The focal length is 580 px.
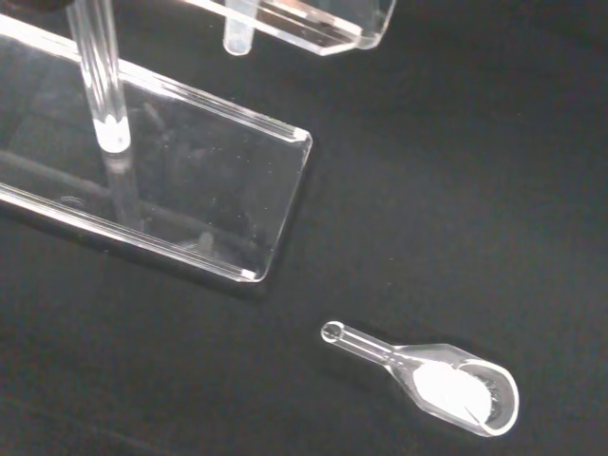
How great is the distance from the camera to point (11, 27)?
1.064ft

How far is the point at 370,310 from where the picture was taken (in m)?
0.311

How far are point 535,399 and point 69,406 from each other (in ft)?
0.769

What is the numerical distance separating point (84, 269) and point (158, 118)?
0.305ft

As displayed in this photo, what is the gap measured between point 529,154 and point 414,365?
16.1 cm

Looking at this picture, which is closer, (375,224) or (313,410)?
(313,410)

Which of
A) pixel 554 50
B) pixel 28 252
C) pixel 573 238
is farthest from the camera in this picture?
pixel 554 50

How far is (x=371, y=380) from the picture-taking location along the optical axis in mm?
298

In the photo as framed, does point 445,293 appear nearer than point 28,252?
No

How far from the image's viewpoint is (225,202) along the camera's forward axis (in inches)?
12.35

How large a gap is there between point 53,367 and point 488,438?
216mm

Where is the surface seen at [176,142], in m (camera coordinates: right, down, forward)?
(-0.072, -0.047, 0.320)

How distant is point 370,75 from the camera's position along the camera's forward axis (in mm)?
365

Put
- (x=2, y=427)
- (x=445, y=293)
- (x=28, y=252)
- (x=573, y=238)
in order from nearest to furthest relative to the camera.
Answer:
(x=2, y=427) < (x=28, y=252) < (x=445, y=293) < (x=573, y=238)

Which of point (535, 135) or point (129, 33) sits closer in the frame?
point (129, 33)

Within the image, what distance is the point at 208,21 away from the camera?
354 millimetres

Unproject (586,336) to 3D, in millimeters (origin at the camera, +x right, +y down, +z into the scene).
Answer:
(159, 61, 332)

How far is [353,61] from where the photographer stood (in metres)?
0.366

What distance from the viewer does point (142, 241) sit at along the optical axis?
0.977ft

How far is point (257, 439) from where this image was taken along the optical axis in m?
0.277

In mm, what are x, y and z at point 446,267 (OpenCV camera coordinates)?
(79, 22, 329)

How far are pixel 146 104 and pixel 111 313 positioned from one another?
0.118 m

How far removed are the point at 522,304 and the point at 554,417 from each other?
0.062m
